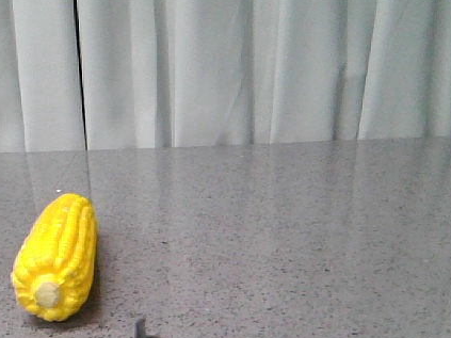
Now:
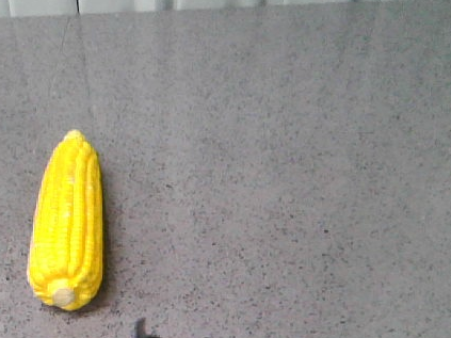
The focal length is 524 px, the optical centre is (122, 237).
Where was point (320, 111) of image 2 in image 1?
[310, 198]
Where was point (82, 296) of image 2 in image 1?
[68, 301]
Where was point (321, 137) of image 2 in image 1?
[313, 212]
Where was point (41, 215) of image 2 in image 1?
[32, 233]
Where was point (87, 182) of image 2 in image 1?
[82, 215]
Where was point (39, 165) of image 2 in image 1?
hidden
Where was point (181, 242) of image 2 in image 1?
[177, 278]
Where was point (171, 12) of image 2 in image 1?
[168, 148]
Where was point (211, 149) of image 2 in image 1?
[206, 220]
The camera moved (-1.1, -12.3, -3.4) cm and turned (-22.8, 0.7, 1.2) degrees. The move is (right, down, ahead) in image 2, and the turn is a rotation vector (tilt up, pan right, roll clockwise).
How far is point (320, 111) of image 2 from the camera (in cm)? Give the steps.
Same point in image 1: (310, 198)
Lens distortion: small
With the camera's turn undone = (310, 198) rotated by (22.8, -0.7, -1.2) degrees = (322, -35)
Parallax in y = -35 - 111 = -146 px
Pixels from centre = -35 - 237 = -272 px
Depth = (focal length · move down - pixels from centre · move ahead) / parallax = (524 · (-12.3) - (-272) · (-3.4)) / (-146) = (-6445.2 - 924.8) / (-146) = -7370 / (-146) = 50.5 cm
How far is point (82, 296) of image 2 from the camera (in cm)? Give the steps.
Same point in image 1: (68, 301)
Lens distortion: small
With the camera's turn undone = (68, 301) rotated by (22.8, -0.7, -1.2) degrees = (59, 90)
Parallax in y = 90 - 296 = -206 px
Pixels from centre = 90 - 237 = -147 px
Depth = (focal length · move down - pixels from centre · move ahead) / parallax = (524 · (-12.3) - (-147) · (-3.4)) / (-206) = (-6445.2 - 499.8) / (-206) = -6945 / (-206) = 33.7 cm
